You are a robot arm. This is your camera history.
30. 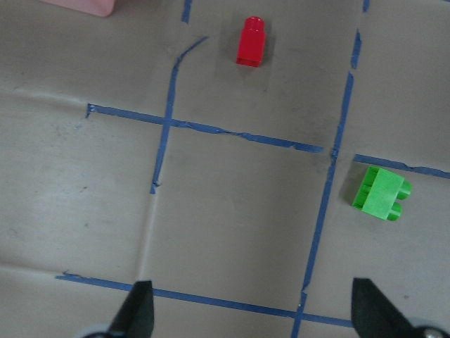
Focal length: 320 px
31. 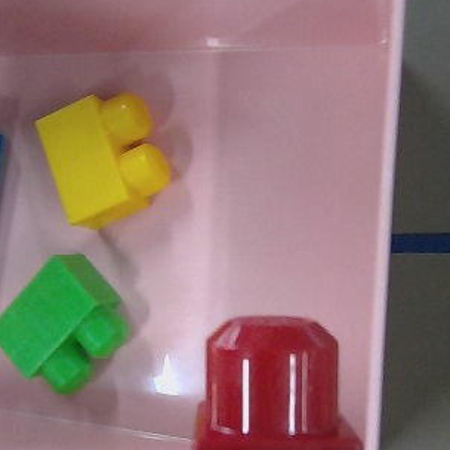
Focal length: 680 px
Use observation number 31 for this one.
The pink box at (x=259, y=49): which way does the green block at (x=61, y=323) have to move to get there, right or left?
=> right
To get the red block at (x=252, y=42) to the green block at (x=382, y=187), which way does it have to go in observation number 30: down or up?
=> down
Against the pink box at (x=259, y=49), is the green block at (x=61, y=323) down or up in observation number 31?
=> down
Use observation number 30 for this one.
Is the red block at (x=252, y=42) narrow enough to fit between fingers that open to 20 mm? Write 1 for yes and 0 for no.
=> 0
